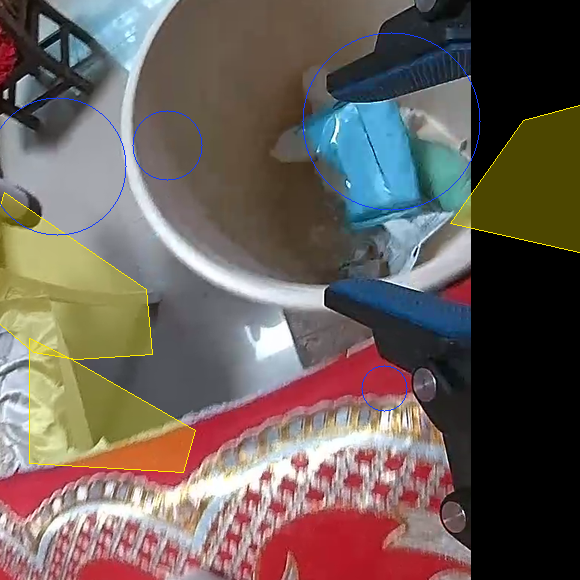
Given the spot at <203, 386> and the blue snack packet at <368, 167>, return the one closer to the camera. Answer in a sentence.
Weighing the spot at <203, 386> against the blue snack packet at <368, 167> for camera distance, the nearer is the blue snack packet at <368, 167>.

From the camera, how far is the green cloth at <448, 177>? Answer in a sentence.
Relative to the camera, the green cloth at <448, 177> sits at a depth of 378 mm.

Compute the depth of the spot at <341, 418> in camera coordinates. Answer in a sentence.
The spot at <341, 418> lies at roughly 161 mm from the camera.

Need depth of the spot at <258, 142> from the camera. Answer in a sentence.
The z-distance from the camera to the spot at <258, 142> is 412 mm.

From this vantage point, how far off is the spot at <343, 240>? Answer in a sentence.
The range from the camera to the spot at <343, 240> is 429 mm.

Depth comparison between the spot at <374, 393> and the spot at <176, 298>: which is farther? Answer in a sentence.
Looking at the spot at <374, 393> and the spot at <176, 298>, the one further back is the spot at <176, 298>.

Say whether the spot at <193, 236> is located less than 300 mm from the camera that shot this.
yes

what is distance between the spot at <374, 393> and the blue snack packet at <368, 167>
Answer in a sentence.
Going straight from the spot at <374, 393> to the blue snack packet at <368, 167> covers 262 mm.

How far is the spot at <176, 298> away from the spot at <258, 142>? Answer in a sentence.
The direct distance between the spot at <176, 298> and the spot at <258, 142> works out to 687 mm.

